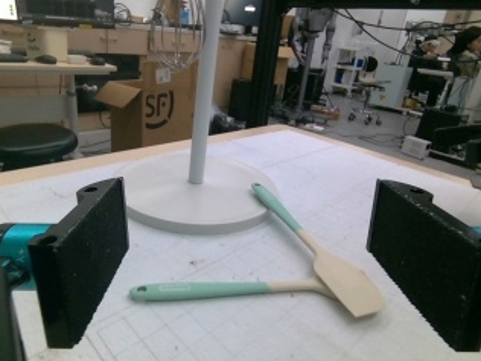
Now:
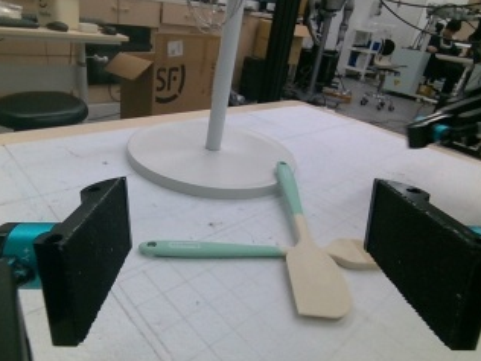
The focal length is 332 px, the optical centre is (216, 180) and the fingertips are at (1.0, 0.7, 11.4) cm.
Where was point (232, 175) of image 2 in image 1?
[214, 210]
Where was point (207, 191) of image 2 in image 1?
[189, 227]
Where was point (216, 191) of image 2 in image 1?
[198, 227]
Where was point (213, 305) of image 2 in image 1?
[192, 349]
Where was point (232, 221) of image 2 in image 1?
[213, 258]
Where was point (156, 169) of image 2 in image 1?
[138, 207]
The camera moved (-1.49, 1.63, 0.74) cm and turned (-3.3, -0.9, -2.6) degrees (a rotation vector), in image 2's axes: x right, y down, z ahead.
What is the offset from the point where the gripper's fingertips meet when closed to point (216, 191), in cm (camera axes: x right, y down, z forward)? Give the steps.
Same point in image 1: (198, 227)
Lens distortion: small
Without the rotation = (198, 227) rotated by (3.3, 0.9, 2.6) degrees = (202, 207)
Parallax in y = 207 - 191 = 16 px
Pixels from centre = 207 - 180 = 27 px
Depth = (focal length × move down - pixels from centre × move ahead) / parallax = (332 × 1.63 - 27 × 0.74) / 16 = (541.16 - 19.98) / 16 = 521.18 / 16 = 32.6 cm
Right of the camera = (x - centre x) × depth / focal length = (216 - 216) × 32.6 / 332 = 0.0 cm
Down from the camera = (y - centre y) × depth / focal length = (191 - 180) × 32.6 / 332 = 1.1 cm
From the fingertips = (right, down, depth) - fingertips = (0.0, 1.1, 32.6) - (1.0, 0.7, 11.4) = (-1.0, 0.4, 21.2) cm
Is that point where the fingertips would close? no
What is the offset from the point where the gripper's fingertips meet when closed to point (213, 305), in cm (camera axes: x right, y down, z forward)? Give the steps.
Same point in image 1: (192, 349)
Lens distortion: small
Without the rotation = (192, 349) rotated by (3.3, 0.9, 2.6) degrees = (191, 324)
Parallax in x = 191 - 213 = -22 px
Pixels from centre = 191 - 216 = -25 px
Depth = (focal length × move right - pixels from centre × move ahead) / parallax = (332 × (-1.49) - (-25) × 0.74) / (-22) = (-494.68 - (-18.5)) / (-22) = -476.18 / (-22) = 21.6 cm
Right of the camera = (x - centre x) × depth / focal length = (213 - 216) × 21.6 / 332 = -0.2 cm
Down from the camera = (y - centre y) × depth / focal length = (305 - 180) × 21.6 / 332 = 8.1 cm
From the fingertips = (right, down, depth) - fingertips = (-0.2, 8.1, 21.6) - (1.0, 0.7, 11.4) = (-1.2, 7.4, 10.2) cm
Is that point where the fingertips would close? no
